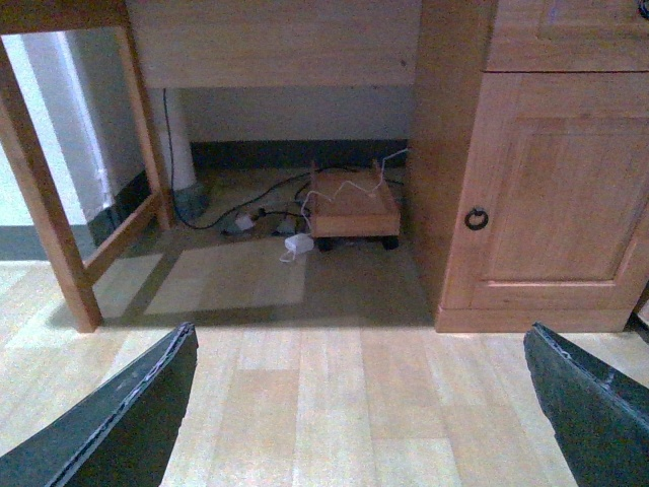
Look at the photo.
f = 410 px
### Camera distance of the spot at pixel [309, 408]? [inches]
28.3 in

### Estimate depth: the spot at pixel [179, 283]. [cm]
104.2 cm

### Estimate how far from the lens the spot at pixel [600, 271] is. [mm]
798 mm

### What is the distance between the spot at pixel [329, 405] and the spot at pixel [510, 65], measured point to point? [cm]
63.0 cm

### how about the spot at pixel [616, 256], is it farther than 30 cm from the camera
yep

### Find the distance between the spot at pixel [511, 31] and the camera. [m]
0.575 m

